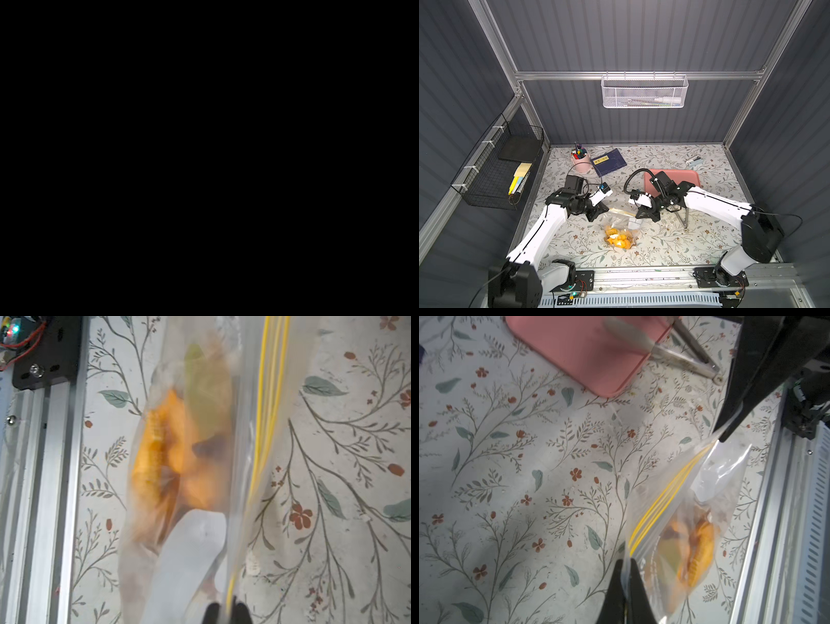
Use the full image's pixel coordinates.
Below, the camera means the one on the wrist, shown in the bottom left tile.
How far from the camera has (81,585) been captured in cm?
25.7

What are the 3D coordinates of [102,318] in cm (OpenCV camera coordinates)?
(-9.7, -13.6, 30.6)

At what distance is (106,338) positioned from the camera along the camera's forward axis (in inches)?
11.78

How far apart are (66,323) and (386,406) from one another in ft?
0.95

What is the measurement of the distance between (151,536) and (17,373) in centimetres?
20.8

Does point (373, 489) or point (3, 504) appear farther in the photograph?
point (3, 504)

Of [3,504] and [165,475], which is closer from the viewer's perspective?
[165,475]

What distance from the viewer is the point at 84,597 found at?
0.833 feet

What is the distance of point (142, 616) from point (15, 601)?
0.12 meters

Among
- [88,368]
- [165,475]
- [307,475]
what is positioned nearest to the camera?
[307,475]

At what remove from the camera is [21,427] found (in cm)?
31.2

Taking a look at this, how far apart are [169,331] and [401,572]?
0.771 ft

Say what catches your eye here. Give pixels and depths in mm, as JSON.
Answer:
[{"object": "yellow-orange cookies", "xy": [170, 452], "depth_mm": 238}]

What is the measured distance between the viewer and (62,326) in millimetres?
310

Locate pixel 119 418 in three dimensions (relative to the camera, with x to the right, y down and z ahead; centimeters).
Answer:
(-7.1, -4.1, 27.5)

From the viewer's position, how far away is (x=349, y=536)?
19.4 cm

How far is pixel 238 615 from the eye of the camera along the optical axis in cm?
8.2

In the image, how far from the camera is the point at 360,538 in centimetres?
19.1
